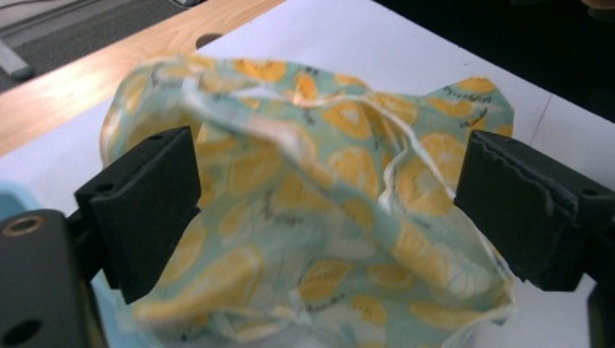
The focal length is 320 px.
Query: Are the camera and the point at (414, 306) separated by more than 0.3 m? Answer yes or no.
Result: no
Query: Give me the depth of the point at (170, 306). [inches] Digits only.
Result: 7.5
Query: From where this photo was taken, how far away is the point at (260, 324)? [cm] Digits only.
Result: 21.9
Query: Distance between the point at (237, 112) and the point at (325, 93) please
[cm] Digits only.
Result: 10.4
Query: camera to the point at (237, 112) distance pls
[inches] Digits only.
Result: 6.6
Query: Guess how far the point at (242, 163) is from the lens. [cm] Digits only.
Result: 17.4
